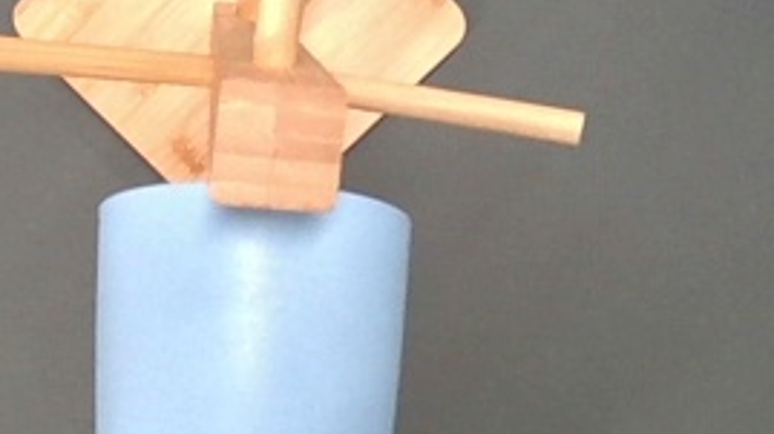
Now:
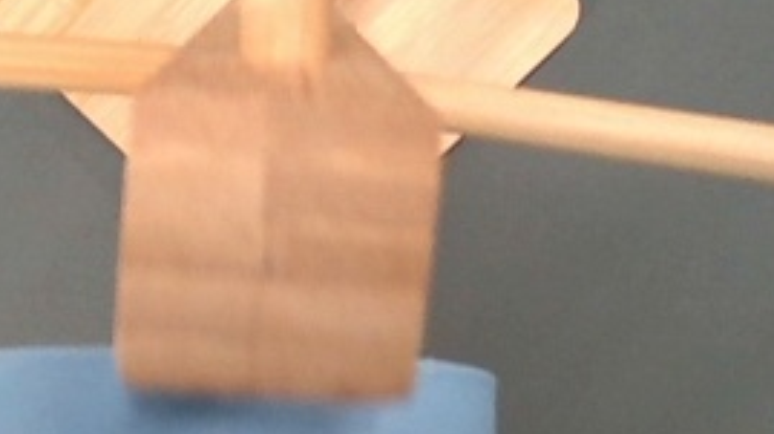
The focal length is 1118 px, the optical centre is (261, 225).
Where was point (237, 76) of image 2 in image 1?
[258, 73]
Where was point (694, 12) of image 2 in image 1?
[552, 30]
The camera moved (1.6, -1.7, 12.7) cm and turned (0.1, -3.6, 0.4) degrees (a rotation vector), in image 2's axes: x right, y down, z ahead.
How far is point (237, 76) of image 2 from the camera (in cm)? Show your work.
Match in image 1: (258, 73)
Lens distortion: small
Without the rotation = (258, 73) rotated by (-0.1, 3.6, -0.4) degrees = (327, 74)
Shift in x = 327 - 237 = 90 px
Pixels from centre = 327 - 261 = 66 px
Depth = (focal length · move right - pixels from centre · move ahead) / shift = (1118 · 1.6 - 66 · 12.7) / 90 = (1788.8 - 838.2) / 90 = 950.6 / 90 = 10.6 cm
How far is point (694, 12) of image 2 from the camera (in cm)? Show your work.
Match in image 1: (552, 30)
Lens distortion: small
Without the rotation = (552, 30) rotated by (-0.1, 3.6, -0.4) degrees = (627, 26)
Shift in x = 627 - 694 = -67 px
Pixels from centre = 627 - 261 = 366 px
Depth = (focal length · move right - pixels from centre · move ahead) / shift = (1118 · 1.6 - 366 · 12.7) / (-67) = (1788.8 - 4648.2) / (-67) = -2859.4 / (-67) = 42.7 cm
